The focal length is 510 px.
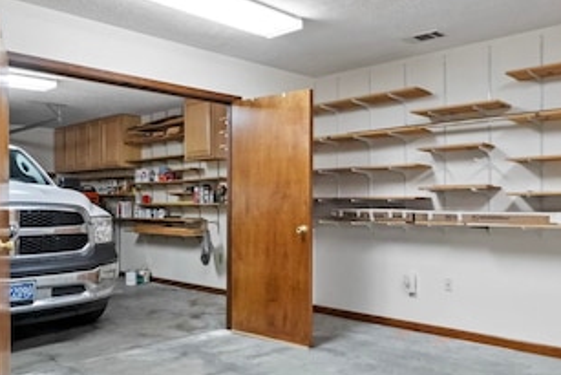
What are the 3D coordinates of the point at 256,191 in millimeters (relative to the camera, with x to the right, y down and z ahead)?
(-171, 35, 4586)

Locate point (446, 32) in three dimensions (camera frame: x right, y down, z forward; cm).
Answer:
(133, -123, 394)

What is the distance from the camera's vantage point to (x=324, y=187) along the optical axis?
553cm

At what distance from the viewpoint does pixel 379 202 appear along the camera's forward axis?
4731 millimetres

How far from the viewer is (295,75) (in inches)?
215

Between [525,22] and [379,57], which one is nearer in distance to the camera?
[525,22]

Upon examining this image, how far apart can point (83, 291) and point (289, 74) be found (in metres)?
2.80

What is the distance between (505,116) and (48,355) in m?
3.94

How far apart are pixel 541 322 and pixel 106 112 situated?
6.33 meters

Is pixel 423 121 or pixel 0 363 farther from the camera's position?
pixel 423 121

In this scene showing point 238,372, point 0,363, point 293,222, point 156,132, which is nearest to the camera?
point 0,363

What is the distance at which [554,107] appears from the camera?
3668mm

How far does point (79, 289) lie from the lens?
456 cm

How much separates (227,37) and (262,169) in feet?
3.64

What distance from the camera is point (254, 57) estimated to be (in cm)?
491

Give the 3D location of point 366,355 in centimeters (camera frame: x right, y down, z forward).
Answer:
(67, 127, 381)

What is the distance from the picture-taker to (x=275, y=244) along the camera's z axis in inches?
173

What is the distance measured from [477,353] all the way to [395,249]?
4.24ft

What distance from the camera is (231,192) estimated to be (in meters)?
4.87

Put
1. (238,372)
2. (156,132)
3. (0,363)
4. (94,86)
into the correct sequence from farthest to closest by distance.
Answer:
(156,132), (94,86), (238,372), (0,363)

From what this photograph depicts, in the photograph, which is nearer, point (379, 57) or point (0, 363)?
point (0, 363)

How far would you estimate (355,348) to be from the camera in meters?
4.02

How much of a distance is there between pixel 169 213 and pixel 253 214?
324 cm
